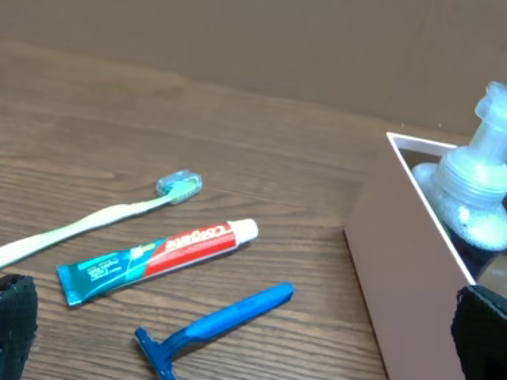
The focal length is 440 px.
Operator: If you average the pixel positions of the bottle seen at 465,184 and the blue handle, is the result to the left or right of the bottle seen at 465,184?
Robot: Left
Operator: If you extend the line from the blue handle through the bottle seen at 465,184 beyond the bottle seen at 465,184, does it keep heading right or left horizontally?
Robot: Right
